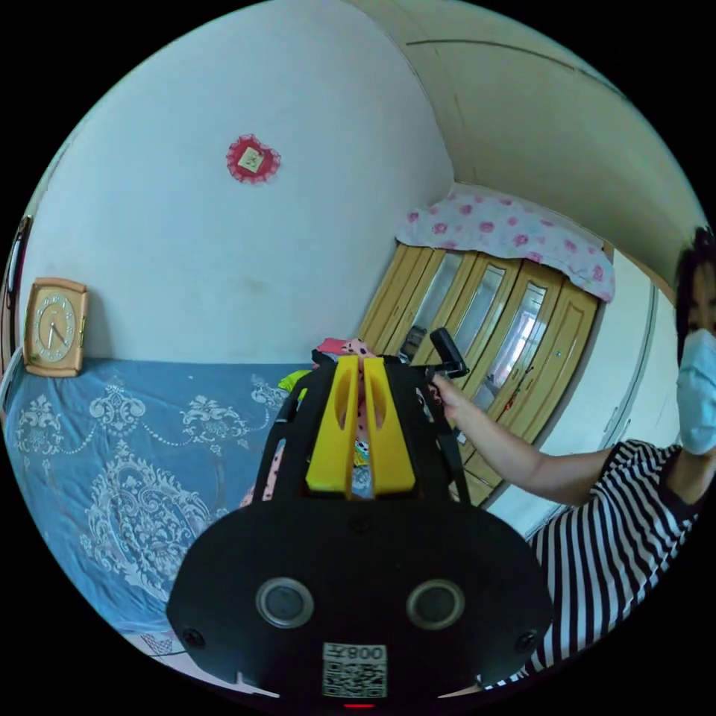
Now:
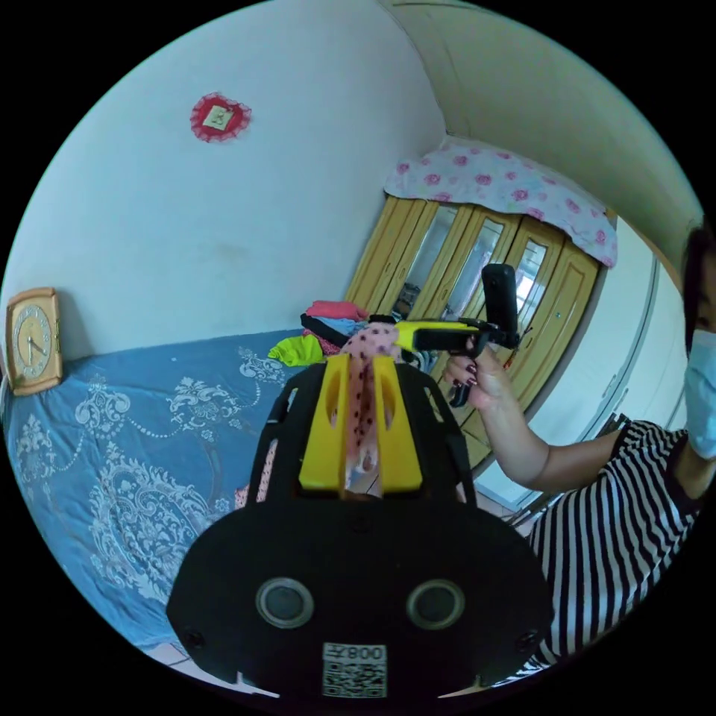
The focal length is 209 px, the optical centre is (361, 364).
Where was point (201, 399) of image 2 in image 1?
[212, 417]
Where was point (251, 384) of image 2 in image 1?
[261, 409]
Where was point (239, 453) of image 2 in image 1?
[244, 469]
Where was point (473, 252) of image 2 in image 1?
[476, 296]
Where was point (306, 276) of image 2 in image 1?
[320, 315]
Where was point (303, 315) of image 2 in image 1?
[315, 351]
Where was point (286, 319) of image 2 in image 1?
[298, 354]
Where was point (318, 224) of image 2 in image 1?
[333, 268]
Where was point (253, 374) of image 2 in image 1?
[263, 400]
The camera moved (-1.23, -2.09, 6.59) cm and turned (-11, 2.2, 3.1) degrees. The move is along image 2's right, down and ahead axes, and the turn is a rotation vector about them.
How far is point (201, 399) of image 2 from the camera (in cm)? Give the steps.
In image 1: (212, 417)
Lens distortion: too large to triangulate
Depth by eye ~ 63.6 cm
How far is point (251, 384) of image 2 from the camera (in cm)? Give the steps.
In image 1: (261, 409)
Lens distortion: too large to triangulate
Depth by eye ~ 84.2 cm
